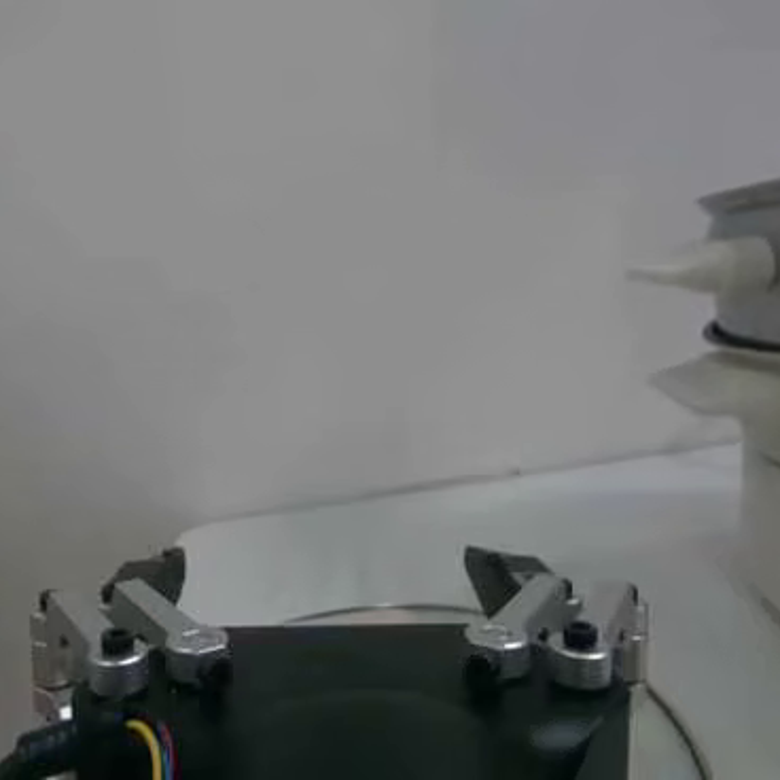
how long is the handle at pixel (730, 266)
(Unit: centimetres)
7.3 centimetres
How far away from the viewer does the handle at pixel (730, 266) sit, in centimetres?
30.8 centimetres
